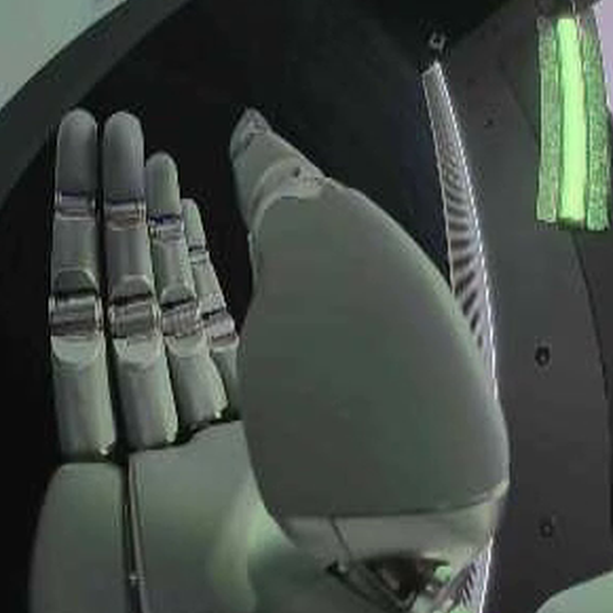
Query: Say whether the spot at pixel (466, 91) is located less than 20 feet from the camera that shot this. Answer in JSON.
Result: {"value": true}
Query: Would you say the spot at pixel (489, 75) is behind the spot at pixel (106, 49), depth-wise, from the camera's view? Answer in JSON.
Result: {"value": true}
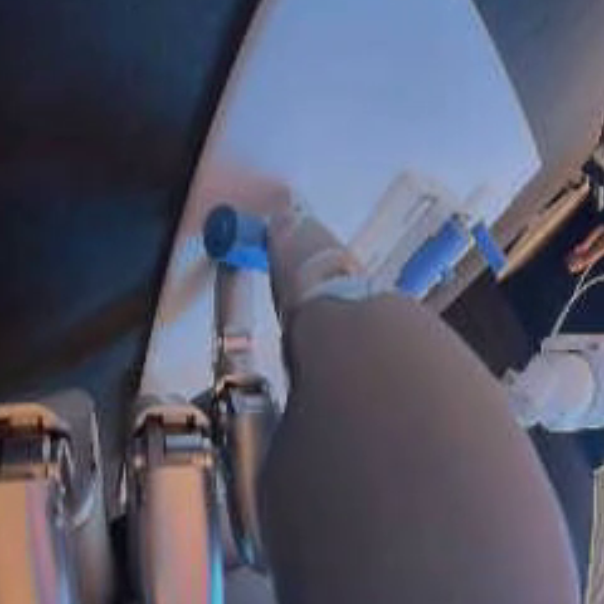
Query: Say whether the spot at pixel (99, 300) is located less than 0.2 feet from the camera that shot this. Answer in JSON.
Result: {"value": false}
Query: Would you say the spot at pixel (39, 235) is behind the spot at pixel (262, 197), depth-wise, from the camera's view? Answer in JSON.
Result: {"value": false}
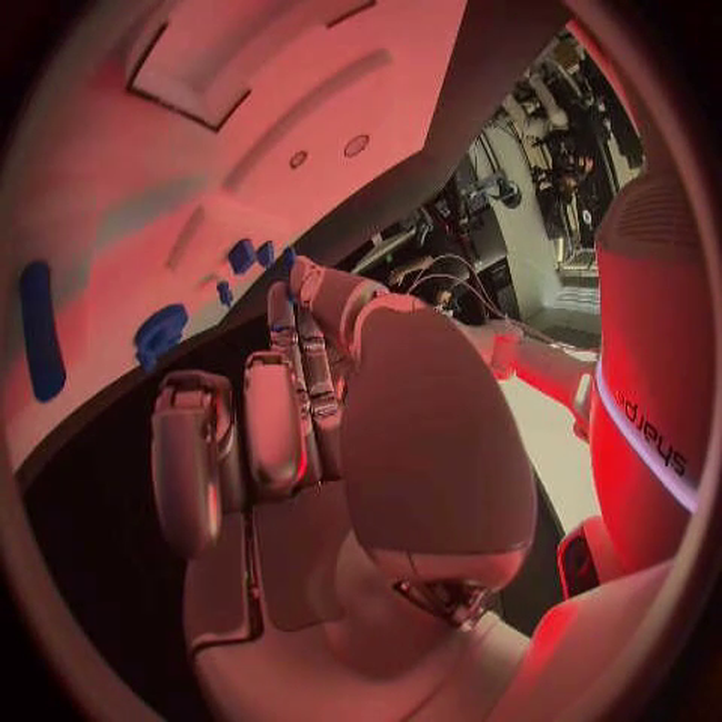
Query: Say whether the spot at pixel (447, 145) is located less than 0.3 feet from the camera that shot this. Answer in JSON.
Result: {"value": false}
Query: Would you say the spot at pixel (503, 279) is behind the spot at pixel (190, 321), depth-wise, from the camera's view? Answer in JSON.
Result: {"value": true}
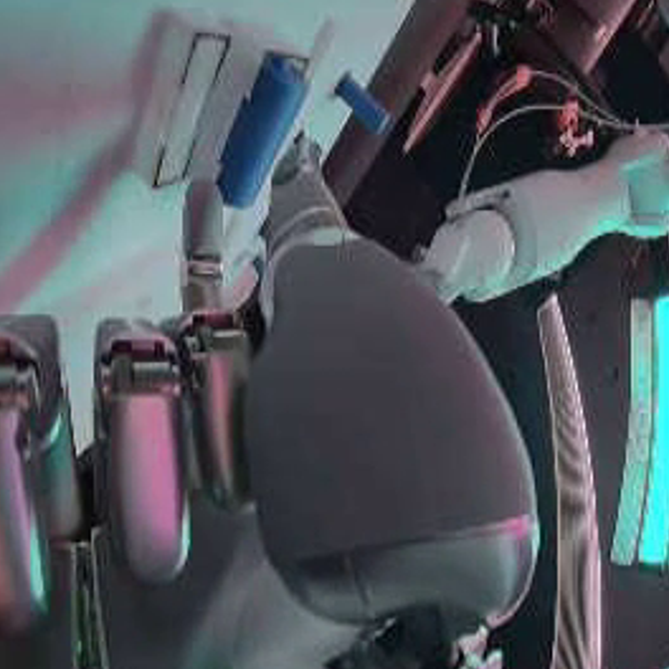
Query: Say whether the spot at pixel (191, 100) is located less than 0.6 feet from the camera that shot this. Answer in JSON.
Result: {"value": true}
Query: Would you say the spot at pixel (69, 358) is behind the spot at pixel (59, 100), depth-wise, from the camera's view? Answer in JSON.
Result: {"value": true}
